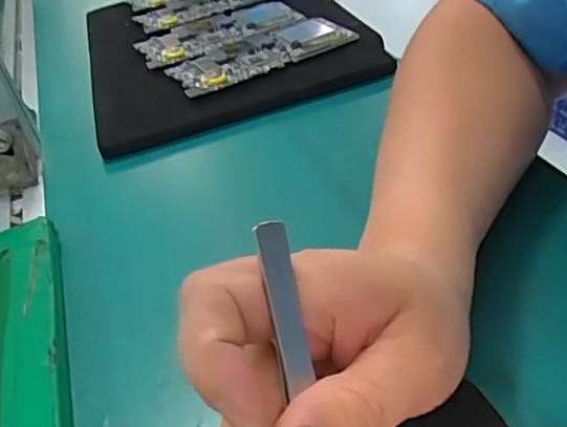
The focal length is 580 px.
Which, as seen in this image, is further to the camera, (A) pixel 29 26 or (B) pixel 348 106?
(A) pixel 29 26

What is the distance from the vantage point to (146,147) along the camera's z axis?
1.412 feet

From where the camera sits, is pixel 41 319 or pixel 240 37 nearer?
pixel 41 319

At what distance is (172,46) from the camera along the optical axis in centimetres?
52.4

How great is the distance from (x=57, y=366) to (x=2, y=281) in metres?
0.079

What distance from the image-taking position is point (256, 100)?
44.5 centimetres

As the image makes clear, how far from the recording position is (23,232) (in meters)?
0.349

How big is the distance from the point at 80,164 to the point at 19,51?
0.291m

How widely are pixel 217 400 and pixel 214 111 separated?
31.9 cm

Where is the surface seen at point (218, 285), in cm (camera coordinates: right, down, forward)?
(-1.8, 2.0, 16.1)

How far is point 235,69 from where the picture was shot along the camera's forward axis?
0.468 m

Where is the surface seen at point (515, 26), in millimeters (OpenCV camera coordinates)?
(126, -102, 319)

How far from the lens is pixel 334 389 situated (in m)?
0.162

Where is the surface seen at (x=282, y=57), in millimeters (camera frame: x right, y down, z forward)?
(-1, -129, 477)

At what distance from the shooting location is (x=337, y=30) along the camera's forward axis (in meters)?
0.495

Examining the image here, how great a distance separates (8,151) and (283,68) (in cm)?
21.8

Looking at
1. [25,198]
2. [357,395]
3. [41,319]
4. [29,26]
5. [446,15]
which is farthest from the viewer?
[29,26]

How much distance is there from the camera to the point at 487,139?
0.284 meters

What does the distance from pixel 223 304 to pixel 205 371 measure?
0.018 m

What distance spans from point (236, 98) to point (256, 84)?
0.068 feet

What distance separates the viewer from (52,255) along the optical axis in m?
0.337

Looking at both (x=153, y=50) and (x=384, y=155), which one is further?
(x=153, y=50)

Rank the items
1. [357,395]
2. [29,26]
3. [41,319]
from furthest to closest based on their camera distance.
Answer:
[29,26], [41,319], [357,395]
